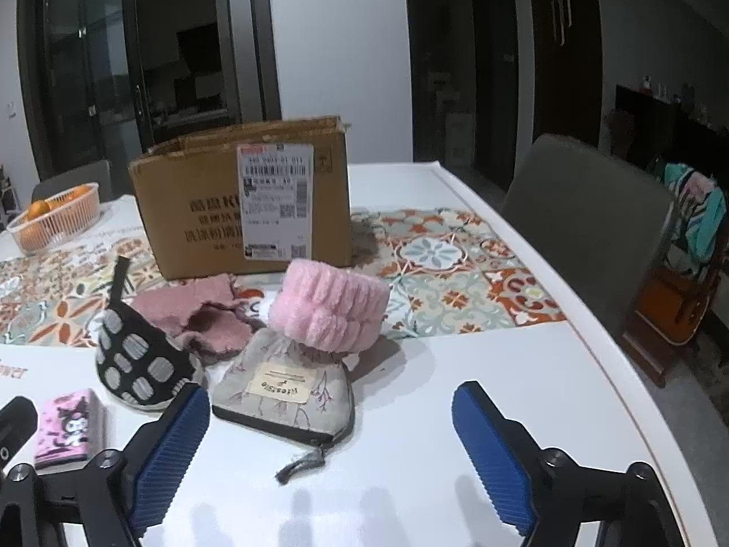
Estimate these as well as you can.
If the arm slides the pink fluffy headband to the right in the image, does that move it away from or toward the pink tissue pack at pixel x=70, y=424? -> away from
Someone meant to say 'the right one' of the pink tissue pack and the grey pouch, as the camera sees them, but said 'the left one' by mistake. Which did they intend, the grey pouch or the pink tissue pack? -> the grey pouch
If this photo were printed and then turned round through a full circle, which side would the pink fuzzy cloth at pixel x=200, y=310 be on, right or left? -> left
